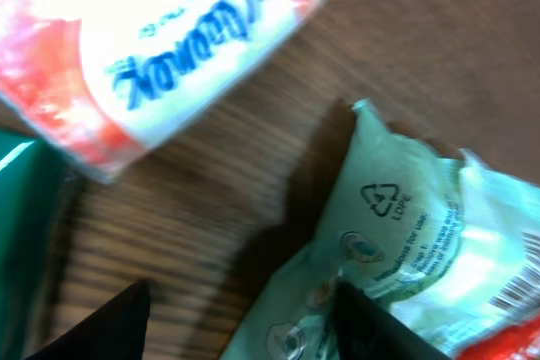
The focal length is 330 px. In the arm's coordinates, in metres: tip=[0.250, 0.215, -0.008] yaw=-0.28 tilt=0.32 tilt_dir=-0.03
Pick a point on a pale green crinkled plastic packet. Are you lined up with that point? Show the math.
Pale green crinkled plastic packet: pixel (383, 246)
Where the gripper would land: (230, 281)
Gap right in the picture: about 0.040 m
Gap up in the picture: about 0.015 m
Picture right, in the arm's axes = (cos(yaw), sin(yaw)) = (cos(-0.28), sin(-0.28)) = (0.961, -0.276)
Picture up, in the arm's axes = (-sin(yaw), cos(yaw)) = (0.276, 0.961)
Move = gap right * picture right + gap up * picture up = 0.040 * (0.961, -0.276) + 0.015 * (0.276, 0.961) = (0.043, 0.003) m
Target = tip + move = (0.250, 0.215) + (0.043, 0.003) = (0.293, 0.218) m
Length of the move = sqrt(0.043^2 + 0.003^2) = 0.043 m
Lined up (within 0.02 m)? 0.043 >= 0.02, so no
